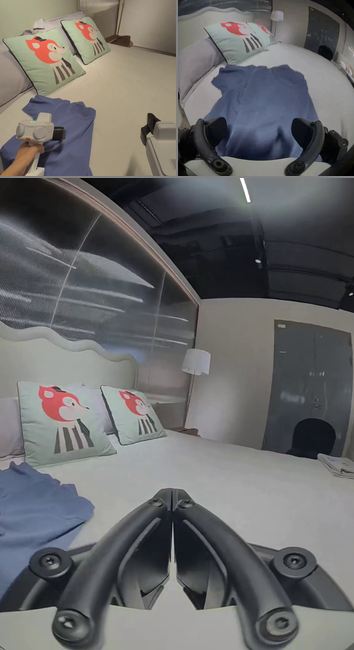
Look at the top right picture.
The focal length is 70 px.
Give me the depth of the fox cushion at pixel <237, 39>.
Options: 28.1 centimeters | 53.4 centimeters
28.1 centimeters

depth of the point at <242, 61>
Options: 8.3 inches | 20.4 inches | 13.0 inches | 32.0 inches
13.0 inches

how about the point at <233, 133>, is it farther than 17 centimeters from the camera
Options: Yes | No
No

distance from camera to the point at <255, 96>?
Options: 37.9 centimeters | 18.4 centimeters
18.4 centimeters

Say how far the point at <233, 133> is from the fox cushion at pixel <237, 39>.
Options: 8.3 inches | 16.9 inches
16.9 inches

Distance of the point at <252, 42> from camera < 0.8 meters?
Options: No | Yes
Yes

